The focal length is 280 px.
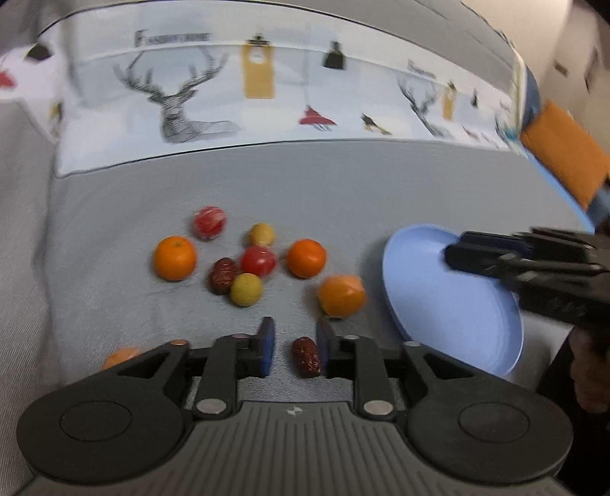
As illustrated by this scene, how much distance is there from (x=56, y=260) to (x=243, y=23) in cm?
44.3

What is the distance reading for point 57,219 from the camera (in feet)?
0.728

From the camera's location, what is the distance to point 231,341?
98 millimetres

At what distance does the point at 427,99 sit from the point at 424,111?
3.8 centimetres

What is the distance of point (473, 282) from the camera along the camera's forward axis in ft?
1.021

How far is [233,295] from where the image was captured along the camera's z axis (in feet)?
0.722

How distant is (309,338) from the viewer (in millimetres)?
217

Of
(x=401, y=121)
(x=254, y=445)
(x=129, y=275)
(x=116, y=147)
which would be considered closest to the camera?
(x=254, y=445)

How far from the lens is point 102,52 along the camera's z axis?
26.1 centimetres

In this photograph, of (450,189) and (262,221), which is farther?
(450,189)

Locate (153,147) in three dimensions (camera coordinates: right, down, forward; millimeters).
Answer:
(-194, -146, 332)

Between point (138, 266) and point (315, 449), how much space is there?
0.230 m

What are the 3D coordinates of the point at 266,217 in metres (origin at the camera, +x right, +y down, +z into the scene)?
(-0.032, -0.041, 0.302)

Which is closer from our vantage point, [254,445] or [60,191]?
[254,445]

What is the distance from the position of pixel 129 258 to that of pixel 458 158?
0.682 m

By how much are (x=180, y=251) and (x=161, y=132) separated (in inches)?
9.66

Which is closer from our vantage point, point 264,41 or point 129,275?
point 129,275

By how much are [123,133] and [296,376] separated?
38.7cm

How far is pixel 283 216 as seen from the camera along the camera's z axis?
30.9 centimetres

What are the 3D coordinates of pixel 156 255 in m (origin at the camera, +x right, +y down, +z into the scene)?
(-0.114, -0.001, 0.213)

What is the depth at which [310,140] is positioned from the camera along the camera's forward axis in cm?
43.6

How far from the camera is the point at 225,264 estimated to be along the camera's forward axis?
233mm

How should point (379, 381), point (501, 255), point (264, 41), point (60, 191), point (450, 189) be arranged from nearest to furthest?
1. point (379, 381)
2. point (501, 255)
3. point (60, 191)
4. point (264, 41)
5. point (450, 189)
